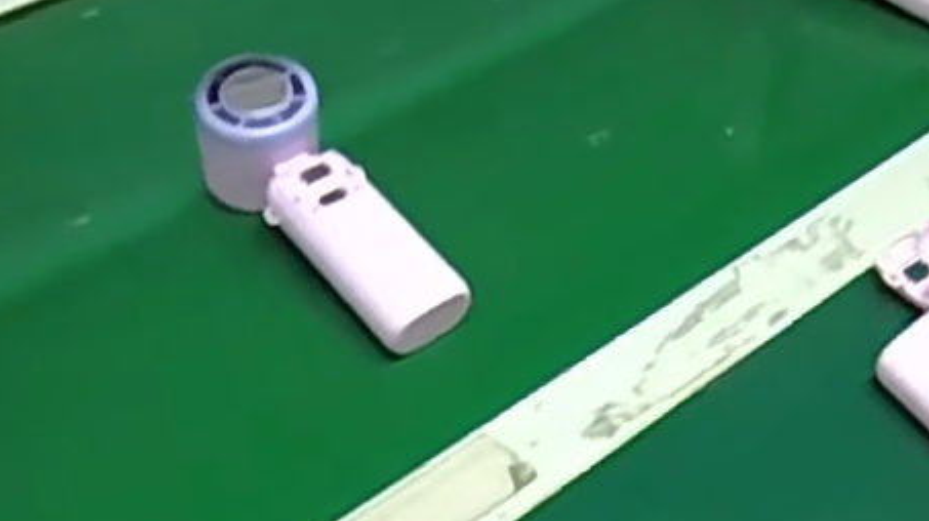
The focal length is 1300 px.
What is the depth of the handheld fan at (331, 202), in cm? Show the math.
Edges: (211, 67), (421, 349)
Actual size: about 15.9 cm
Size in pixels = sqrt((421 - 211)^2 + (349 - 67)^2) = 352 px
Distance = focal length * actual size / size in pixels = 1300 * 15.9 / 352 = 58.7 cm
